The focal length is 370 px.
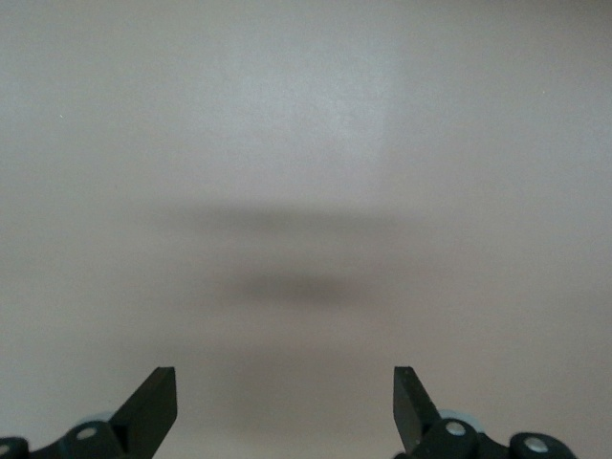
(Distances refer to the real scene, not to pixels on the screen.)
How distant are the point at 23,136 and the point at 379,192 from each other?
1.430 ft

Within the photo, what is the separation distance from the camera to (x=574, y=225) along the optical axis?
473 mm

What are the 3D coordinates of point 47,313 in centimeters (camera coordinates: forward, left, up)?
(48.6, 34.6, -10.5)

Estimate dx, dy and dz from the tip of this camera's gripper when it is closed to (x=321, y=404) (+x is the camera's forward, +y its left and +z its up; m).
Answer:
(0.354, -0.028, -0.178)

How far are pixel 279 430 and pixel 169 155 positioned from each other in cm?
40.5

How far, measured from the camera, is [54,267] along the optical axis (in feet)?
1.555

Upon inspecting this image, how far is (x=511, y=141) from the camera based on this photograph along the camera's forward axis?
1.479 ft

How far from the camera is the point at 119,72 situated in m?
0.429

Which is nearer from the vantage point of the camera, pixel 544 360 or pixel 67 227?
pixel 67 227

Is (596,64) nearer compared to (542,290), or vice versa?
(596,64)

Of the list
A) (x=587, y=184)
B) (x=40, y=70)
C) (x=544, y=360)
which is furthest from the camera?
(x=544, y=360)

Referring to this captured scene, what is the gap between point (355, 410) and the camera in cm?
52.2

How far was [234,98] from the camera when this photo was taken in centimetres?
43.7

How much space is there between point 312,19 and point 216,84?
0.133m

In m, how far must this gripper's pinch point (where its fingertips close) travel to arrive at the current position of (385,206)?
0.333

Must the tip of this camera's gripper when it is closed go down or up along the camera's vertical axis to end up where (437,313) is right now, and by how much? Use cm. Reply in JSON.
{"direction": "down", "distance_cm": 4.4}

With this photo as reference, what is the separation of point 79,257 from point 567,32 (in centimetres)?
65.1

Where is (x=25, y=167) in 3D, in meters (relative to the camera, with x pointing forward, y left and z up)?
(0.449, 0.347, 0.081)

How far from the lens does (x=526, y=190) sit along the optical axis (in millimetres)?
463

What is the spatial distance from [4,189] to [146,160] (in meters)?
0.182

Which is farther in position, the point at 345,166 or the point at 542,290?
the point at 542,290

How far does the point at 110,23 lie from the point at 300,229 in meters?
0.323

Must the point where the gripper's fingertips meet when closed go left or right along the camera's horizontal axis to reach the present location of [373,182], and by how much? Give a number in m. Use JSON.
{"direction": "right", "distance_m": 0.090}

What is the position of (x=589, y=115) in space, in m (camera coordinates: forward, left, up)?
(0.445, -0.340, 0.144)

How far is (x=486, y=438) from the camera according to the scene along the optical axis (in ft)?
0.351

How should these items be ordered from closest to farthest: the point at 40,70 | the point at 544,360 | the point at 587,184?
1. the point at 40,70
2. the point at 587,184
3. the point at 544,360

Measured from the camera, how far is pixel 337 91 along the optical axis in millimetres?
436
